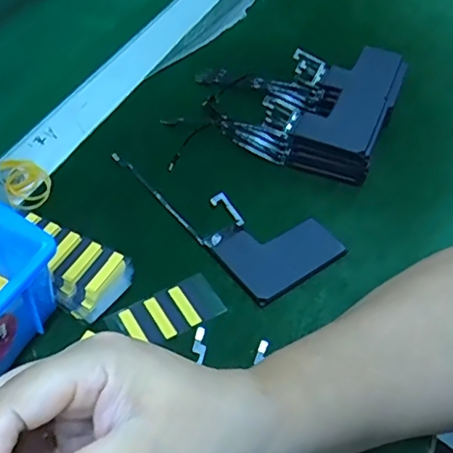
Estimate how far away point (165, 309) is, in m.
0.332
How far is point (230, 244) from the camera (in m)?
0.392
